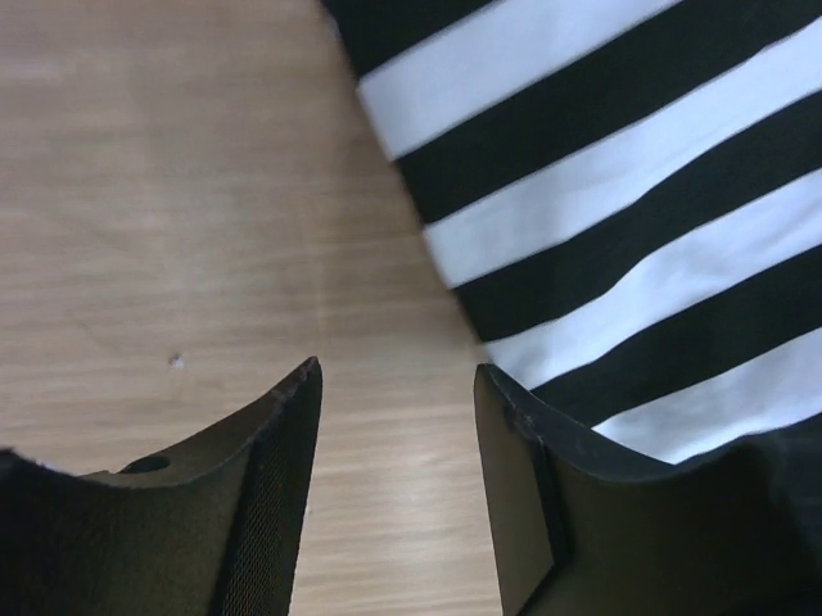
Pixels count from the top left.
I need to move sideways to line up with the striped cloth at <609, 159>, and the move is 2.2 inches right.
